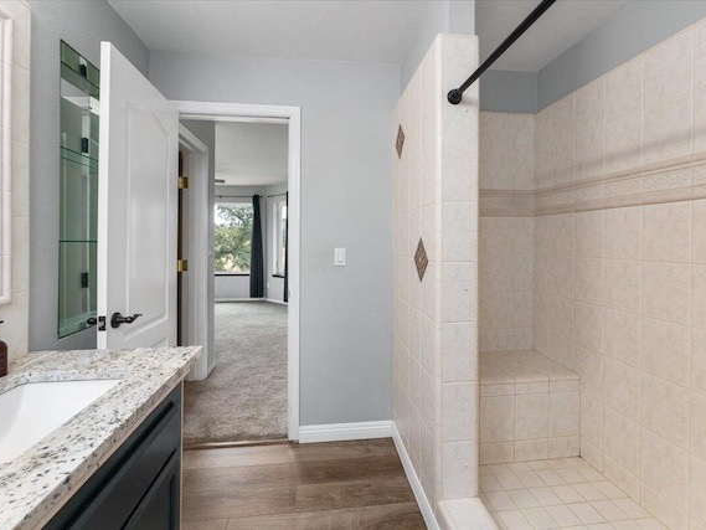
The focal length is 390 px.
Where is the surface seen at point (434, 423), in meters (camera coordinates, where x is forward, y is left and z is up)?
(1.65, -0.35, -0.68)

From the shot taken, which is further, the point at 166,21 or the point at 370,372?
the point at 370,372

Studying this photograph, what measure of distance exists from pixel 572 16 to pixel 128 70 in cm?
215

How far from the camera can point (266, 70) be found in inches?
94.8

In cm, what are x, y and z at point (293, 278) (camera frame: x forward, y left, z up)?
(244, 37, -9)

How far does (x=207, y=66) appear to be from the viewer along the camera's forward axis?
2.38m

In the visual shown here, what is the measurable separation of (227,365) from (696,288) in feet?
12.3

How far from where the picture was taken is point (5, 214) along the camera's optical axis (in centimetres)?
125

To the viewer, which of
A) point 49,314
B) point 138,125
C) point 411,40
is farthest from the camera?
point 411,40

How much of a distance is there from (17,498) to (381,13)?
219 centimetres

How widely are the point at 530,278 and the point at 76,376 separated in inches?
96.7

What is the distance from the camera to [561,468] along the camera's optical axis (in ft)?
6.59

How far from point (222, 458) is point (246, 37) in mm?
2404

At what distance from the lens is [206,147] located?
11.2ft

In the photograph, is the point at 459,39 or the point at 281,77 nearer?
the point at 459,39

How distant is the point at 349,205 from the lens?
246 cm

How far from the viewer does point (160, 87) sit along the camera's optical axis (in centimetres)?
237

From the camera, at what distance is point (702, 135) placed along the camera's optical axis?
1469 mm

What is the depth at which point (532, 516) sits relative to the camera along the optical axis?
5.40 ft

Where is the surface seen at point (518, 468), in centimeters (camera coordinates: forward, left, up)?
(201, -86, -106)

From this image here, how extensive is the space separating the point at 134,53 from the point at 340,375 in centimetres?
221

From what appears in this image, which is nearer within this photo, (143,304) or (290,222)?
(143,304)

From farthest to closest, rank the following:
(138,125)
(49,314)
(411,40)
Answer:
(411,40) > (138,125) > (49,314)
